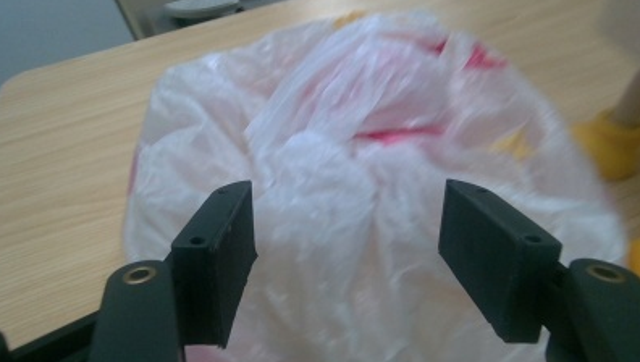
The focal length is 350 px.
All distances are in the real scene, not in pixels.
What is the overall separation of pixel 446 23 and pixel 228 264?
0.348 meters

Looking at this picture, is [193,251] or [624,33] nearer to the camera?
[193,251]

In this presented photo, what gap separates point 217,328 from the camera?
0.069m

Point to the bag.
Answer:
(357,154)

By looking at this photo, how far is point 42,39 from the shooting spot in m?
1.150

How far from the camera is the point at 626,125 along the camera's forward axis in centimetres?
18.4

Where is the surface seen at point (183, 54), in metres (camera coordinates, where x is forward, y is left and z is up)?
(0.353, 0.138, 0.128)

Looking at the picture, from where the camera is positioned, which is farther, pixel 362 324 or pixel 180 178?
pixel 180 178

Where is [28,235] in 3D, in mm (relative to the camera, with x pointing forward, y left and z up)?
(207, 177, -33)

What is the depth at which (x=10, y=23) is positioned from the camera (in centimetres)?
109.0

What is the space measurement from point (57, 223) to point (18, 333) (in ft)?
0.226

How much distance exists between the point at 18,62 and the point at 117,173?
52.66 inches

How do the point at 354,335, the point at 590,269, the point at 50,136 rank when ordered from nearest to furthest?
the point at 590,269, the point at 354,335, the point at 50,136

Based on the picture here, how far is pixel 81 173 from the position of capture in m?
0.242

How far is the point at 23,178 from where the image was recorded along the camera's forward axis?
0.803ft

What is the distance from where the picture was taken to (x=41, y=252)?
0.197m

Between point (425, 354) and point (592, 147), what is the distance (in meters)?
0.153

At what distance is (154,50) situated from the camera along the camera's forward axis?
0.365m
